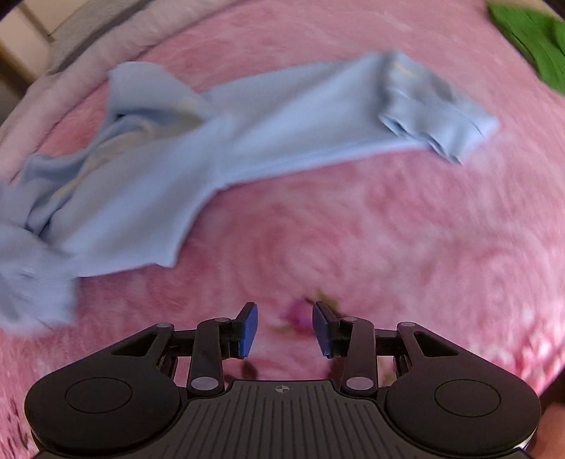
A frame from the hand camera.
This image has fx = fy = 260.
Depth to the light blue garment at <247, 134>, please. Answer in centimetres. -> 26.7cm.
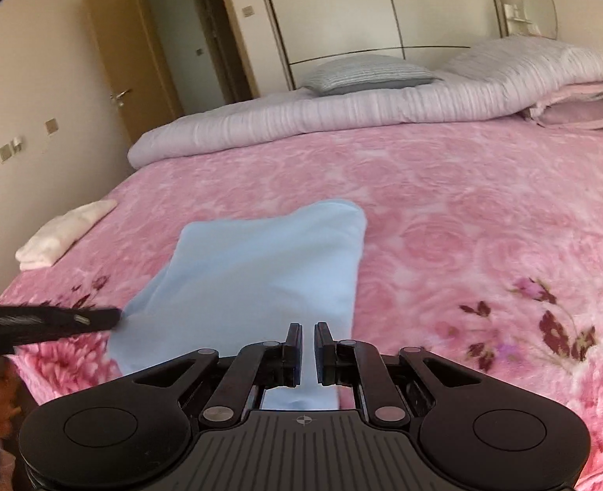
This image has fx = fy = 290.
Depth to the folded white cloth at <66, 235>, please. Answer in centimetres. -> 60.0cm.
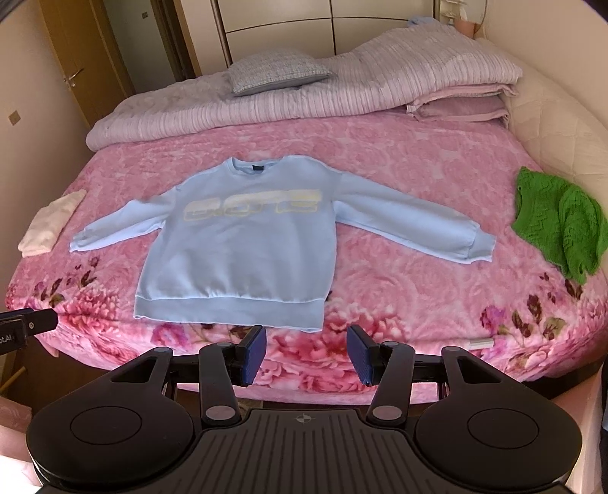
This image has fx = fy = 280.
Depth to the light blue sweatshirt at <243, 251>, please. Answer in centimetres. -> 61.4cm.
